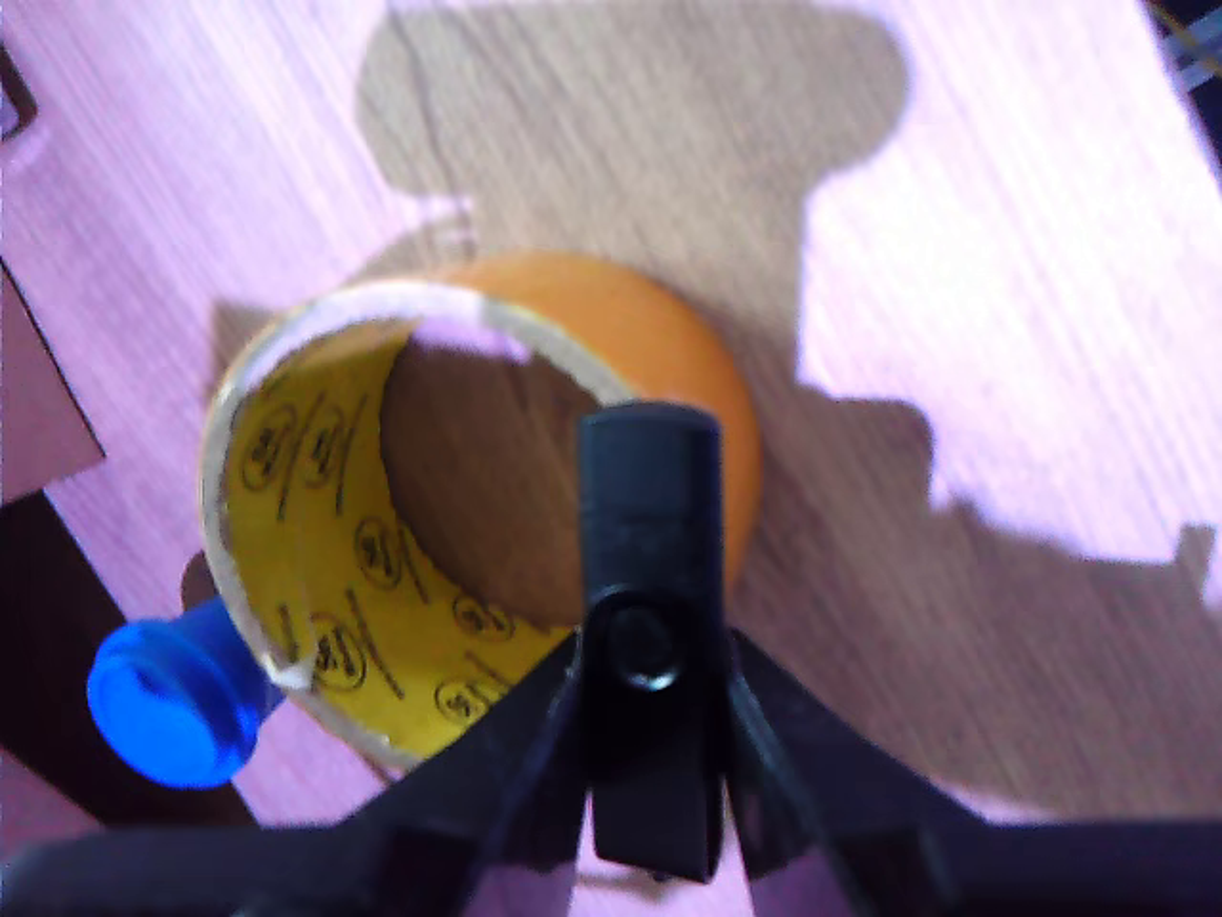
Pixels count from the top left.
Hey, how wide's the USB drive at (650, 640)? 1.9 centimetres
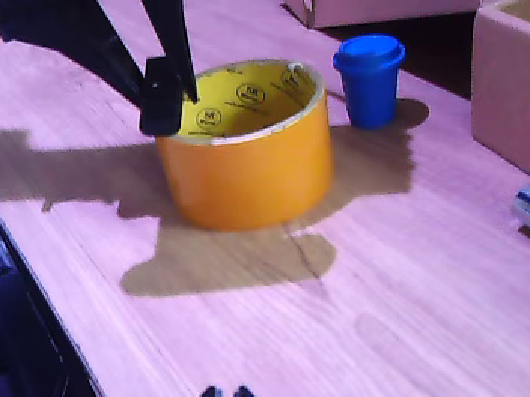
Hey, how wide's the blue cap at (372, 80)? 2.9 centimetres
